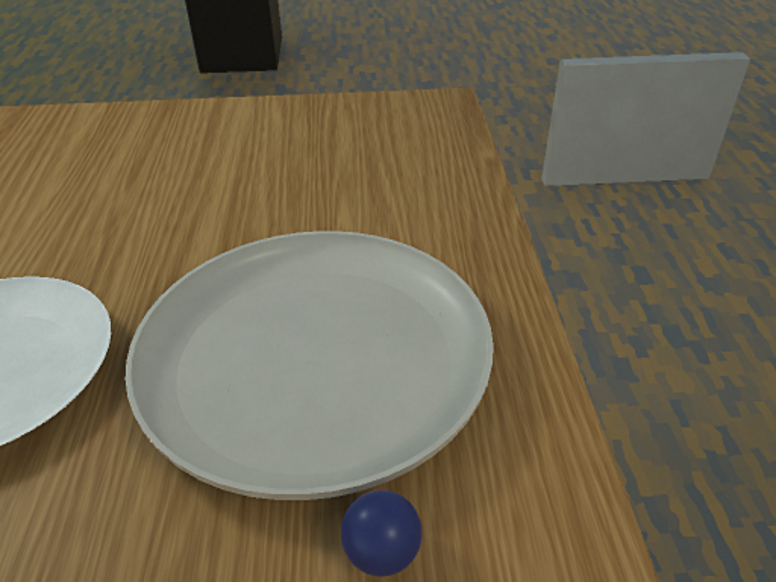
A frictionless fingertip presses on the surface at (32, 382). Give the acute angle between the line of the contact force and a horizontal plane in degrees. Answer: 90
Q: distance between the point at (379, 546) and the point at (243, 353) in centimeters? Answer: 17.8
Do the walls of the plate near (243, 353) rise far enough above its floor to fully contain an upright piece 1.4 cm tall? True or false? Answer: true
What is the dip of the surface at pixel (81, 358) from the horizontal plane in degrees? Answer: 22
